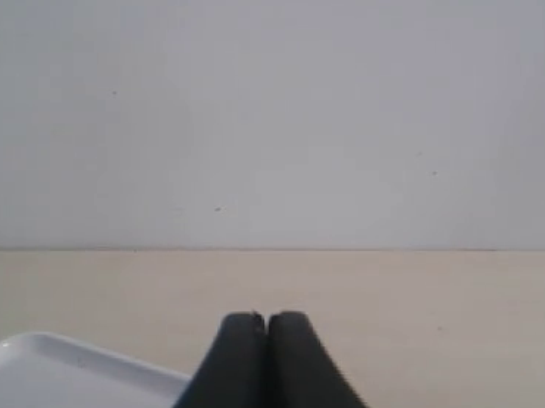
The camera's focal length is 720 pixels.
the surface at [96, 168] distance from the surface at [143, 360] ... 23.2cm
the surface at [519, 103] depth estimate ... 64.6cm
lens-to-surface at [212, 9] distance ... 63.0cm
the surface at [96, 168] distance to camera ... 70.5cm
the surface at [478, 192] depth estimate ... 68.5cm
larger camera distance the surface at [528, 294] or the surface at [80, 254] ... The surface at [80, 254]
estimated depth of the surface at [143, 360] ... 54.7cm
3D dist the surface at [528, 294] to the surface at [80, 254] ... 42.3cm
